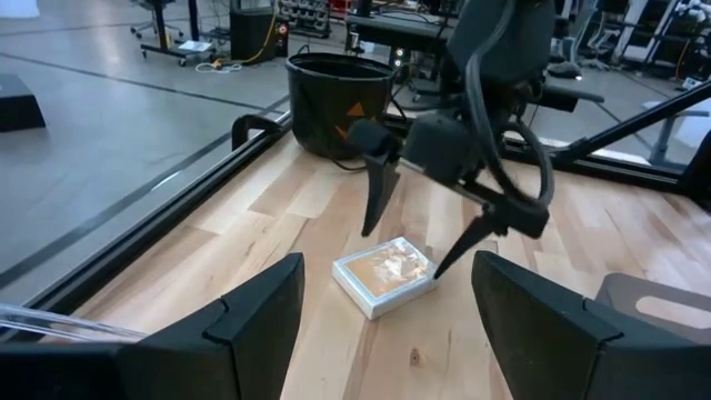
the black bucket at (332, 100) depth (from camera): 51.0 centimeters
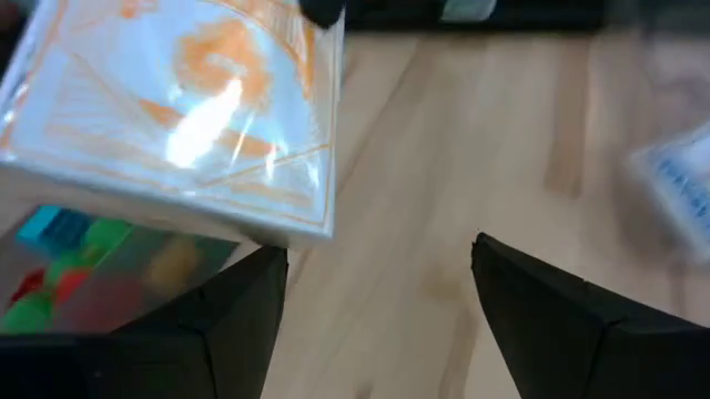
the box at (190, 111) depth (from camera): 7.7 centimeters
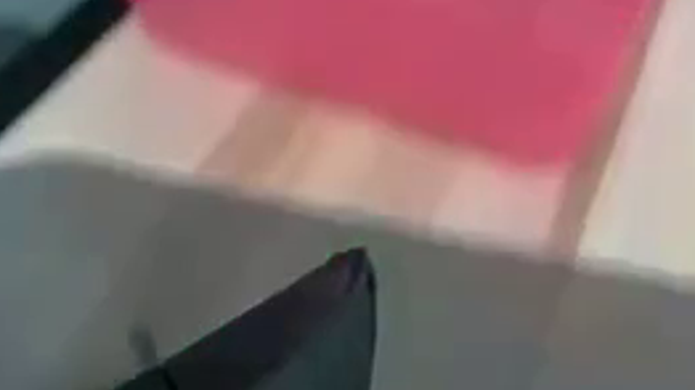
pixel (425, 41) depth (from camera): 26.2 centimeters
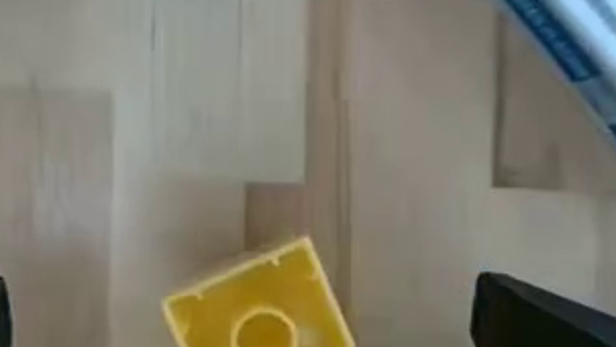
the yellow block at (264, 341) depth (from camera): 14.6 centimeters
